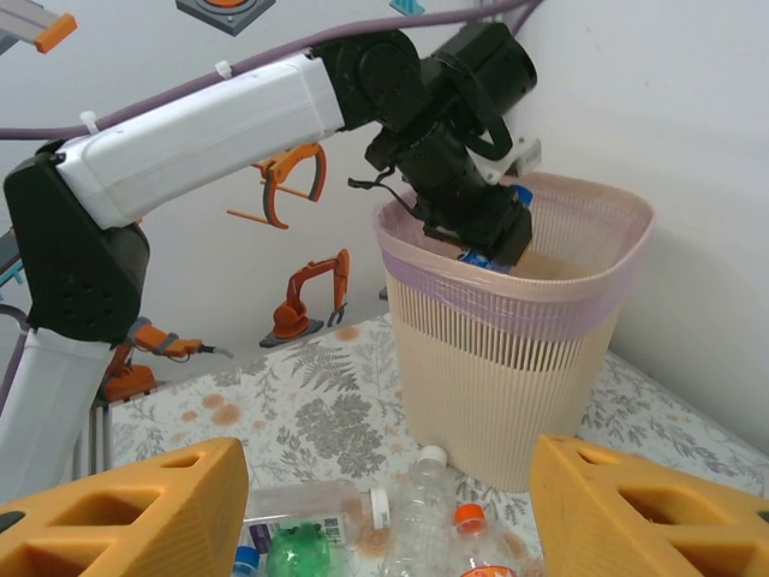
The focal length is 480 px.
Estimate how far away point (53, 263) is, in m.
0.299
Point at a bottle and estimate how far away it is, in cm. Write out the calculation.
Pixel: (421, 537)
Opposite edges: (393, 510), (450, 514)
Apparent size = √((450 − 393)² + (514 − 510)²) = 57 px
Actual size ≈ 6.0 cm
Distance = focal length × actual size / apparent size = 480 × 6.0 / 57 = 50.5 cm
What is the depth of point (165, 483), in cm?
7.1
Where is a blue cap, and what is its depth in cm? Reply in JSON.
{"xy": [246, 555], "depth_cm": 46.1}
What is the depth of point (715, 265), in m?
0.604
